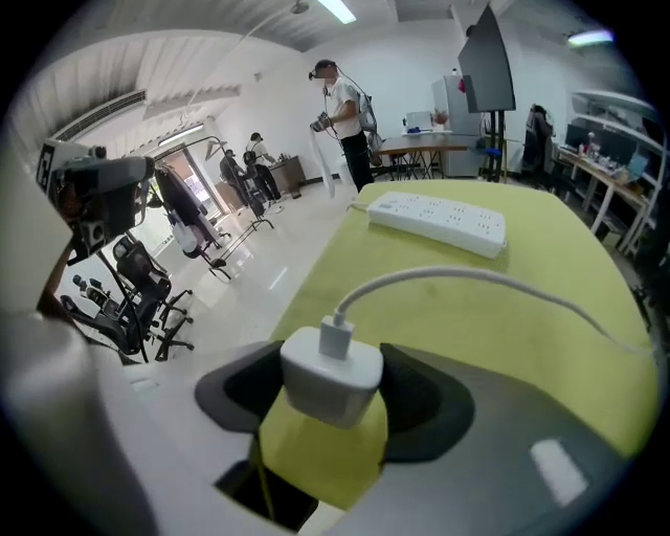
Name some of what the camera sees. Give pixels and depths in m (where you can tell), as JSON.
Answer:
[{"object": "cloth", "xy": [525, 345]}, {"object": "strip", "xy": [438, 218], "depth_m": 0.197}, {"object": "white charger", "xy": [331, 374]}]

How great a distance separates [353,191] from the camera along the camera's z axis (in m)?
2.519

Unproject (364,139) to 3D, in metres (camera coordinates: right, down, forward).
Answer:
(0.315, -1.278, 1.338)

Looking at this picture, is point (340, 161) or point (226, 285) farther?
point (340, 161)

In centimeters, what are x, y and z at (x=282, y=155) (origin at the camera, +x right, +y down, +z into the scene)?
(-119.3, -254.8, 312.1)

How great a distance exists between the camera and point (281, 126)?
2658mm

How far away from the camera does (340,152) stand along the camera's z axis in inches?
112.77

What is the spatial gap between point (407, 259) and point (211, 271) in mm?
2282

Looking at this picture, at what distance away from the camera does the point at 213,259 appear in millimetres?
2320

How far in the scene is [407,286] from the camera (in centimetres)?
17.7

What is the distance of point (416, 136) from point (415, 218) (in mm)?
1710

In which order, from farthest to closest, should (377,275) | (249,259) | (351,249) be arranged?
(249,259), (351,249), (377,275)

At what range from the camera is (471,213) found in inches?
7.25

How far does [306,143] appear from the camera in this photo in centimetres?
285.9

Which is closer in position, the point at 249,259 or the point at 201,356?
the point at 201,356

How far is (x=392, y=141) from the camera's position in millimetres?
1139

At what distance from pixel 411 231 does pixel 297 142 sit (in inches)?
150.98

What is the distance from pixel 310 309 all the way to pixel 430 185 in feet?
1.334
